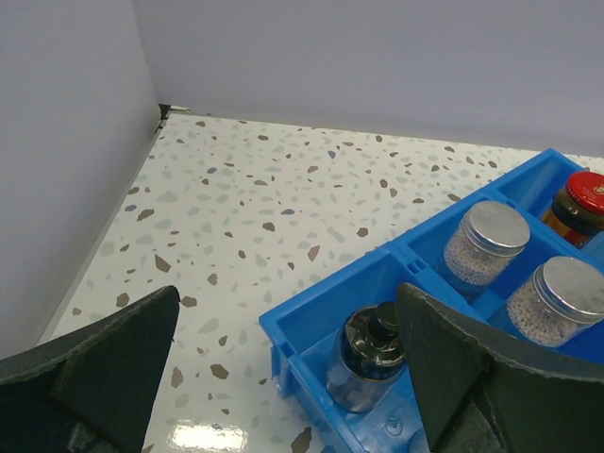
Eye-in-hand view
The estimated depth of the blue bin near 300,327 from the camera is 13.5in.
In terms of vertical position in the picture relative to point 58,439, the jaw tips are further up.
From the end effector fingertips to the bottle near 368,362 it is 6.6in.
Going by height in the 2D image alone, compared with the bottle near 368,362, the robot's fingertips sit higher.
